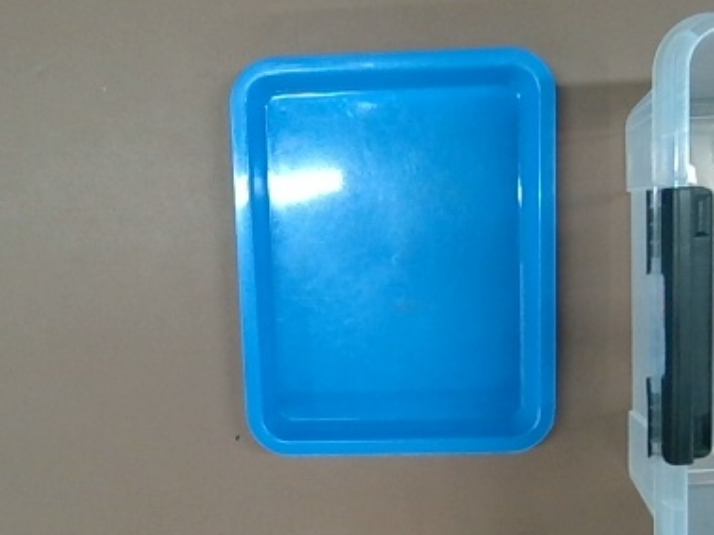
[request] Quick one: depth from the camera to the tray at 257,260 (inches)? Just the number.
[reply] 24.6
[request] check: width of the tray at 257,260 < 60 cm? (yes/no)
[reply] Yes.
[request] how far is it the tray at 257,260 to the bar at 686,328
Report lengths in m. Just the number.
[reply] 0.347
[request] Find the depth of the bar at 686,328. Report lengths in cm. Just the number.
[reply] 46.1
